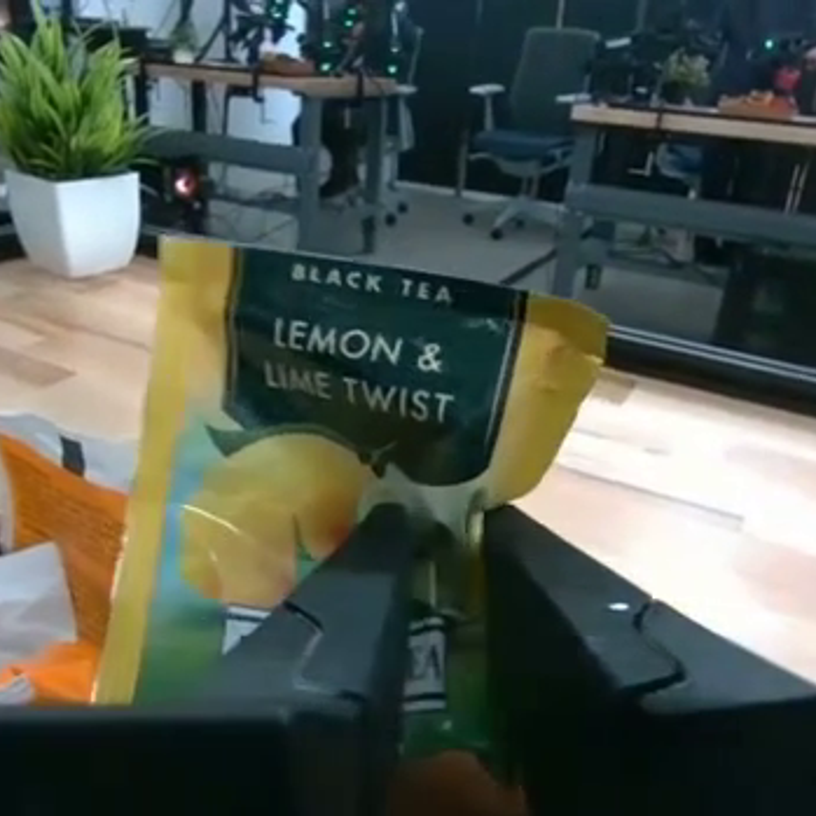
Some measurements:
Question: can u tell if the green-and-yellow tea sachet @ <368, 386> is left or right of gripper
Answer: It's left for the green-and-yellow tea sachet @ <368, 386>.

